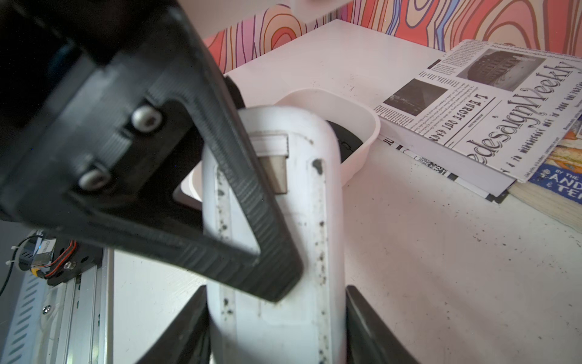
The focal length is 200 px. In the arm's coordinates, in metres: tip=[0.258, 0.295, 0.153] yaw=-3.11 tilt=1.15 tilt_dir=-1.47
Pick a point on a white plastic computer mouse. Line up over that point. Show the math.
White plastic computer mouse: pixel (308, 220)
Going straight down, the gripper lands at: (282, 297)
Offset right in the picture: about 0.014 m
Offset up in the picture: about 0.014 m
Picture right, in the arm's axes = (cos(yaw), sin(yaw)) = (cos(-3.11), sin(-3.11)) = (-1.000, -0.032)
Picture up, in the arm's axes = (-sin(yaw), cos(yaw)) = (0.032, -1.000)
Move = offset right * picture right + offset up * picture up = 0.014 * (-1.000, -0.032) + 0.014 * (0.032, -1.000) = (-0.014, -0.014) m
Target = tip + move = (0.258, 0.295) + (-0.014, -0.014) = (0.244, 0.281) m
Length of the move = sqrt((-0.014)^2 + (-0.014)^2) = 0.01980 m
Lined up before the move (within 0.02 m)? 0.01980 < 0.02, so yes
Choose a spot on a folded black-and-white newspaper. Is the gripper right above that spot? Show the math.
Folded black-and-white newspaper: pixel (472, 103)
Going straight down, the gripper lands at: (282, 297)
Offset right in the picture: about 0.251 m
Offset up in the picture: about 0.237 m
Picture right, in the arm's axes = (cos(yaw), sin(yaw)) = (cos(-3.11), sin(-3.11)) = (-1.000, -0.032)
Picture up, in the arm's axes = (-sin(yaw), cos(yaw)) = (0.032, -1.000)
Move = offset right * picture right + offset up * picture up = 0.251 * (-1.000, -0.032) + 0.237 * (0.032, -1.000) = (-0.243, -0.245) m
Target = tip + move = (0.258, 0.295) + (-0.243, -0.245) = (0.015, 0.050) m
Length of the move = sqrt((-0.243)^2 + (-0.245)^2) = 0.345 m
Lined up (within 0.02 m)? 0.345 >= 0.02, so no
